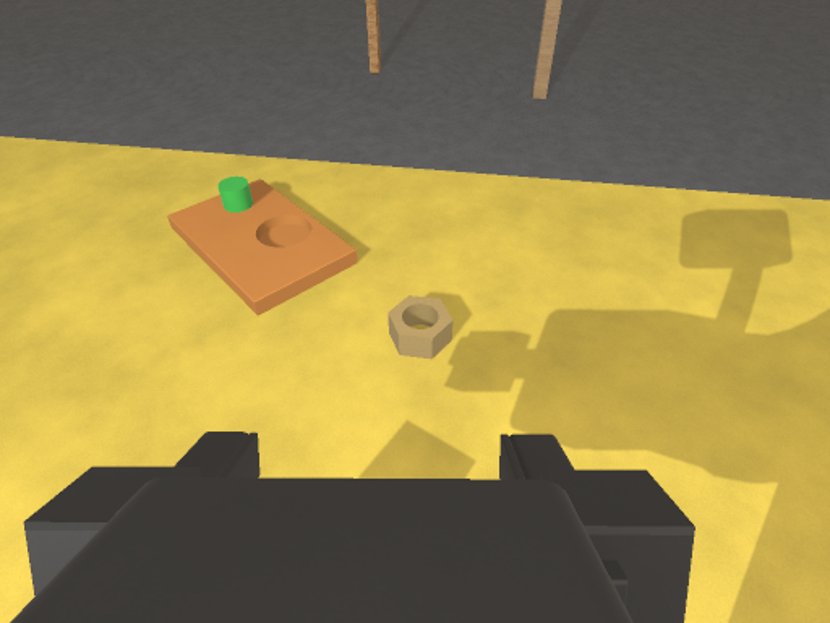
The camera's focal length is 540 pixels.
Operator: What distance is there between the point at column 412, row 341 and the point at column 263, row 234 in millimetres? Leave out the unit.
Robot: 155
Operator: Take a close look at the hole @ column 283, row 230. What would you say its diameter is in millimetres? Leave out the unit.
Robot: 38
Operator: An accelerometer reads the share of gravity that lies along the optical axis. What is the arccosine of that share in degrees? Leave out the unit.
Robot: 46
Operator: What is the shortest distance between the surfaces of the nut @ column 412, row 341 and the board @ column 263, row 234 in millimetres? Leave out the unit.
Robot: 62
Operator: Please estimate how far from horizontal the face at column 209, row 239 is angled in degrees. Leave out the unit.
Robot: 0
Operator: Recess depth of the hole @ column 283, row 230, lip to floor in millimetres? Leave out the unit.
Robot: 8
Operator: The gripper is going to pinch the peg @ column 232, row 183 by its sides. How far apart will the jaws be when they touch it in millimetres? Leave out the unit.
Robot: 21
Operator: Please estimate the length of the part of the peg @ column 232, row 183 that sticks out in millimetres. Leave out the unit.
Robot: 17
